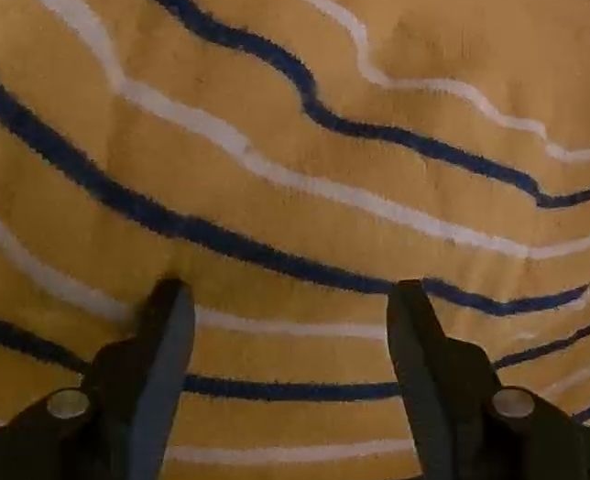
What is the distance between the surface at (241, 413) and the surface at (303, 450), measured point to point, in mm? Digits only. 26
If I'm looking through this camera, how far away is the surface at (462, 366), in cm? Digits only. 9.2
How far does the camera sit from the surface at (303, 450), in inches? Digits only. 6.3
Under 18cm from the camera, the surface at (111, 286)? yes
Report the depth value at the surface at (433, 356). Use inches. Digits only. 3.8
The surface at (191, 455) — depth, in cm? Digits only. 14.1
